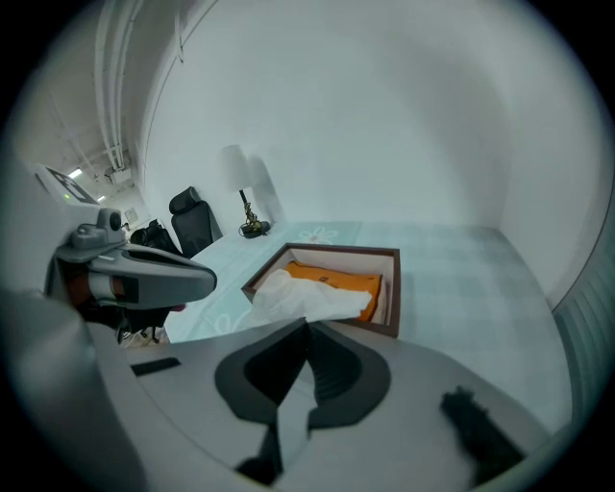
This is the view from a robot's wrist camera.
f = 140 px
Okay, pixel (358, 168) versus pixel (318, 208): which one's closer to the camera? Answer in a sentence.
=> The nearer one is pixel (358, 168).
Is pixel (273, 161) in excess of 40 cm from the lens? (Y/N)
=> Y
Compute the depth of pixel (237, 162) in camera coordinates. Roughly is fine. Tell me briefly.
=> Approximately 47 cm.
Judging from the image, how far is pixel (237, 243) from pixel (237, 162)? Roughly is fine. Tell me briefly.
=> Around 34 cm, point to point.
Tell me how far into the scene pixel (237, 243) sits, measured from the camera. Roughly is fine. Tell me briefly.
=> 61 cm.
